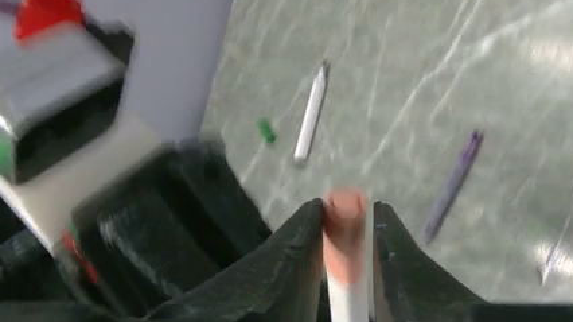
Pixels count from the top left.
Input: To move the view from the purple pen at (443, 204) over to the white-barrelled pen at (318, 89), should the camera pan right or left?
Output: left
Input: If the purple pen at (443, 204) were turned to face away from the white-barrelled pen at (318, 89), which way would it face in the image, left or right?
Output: right
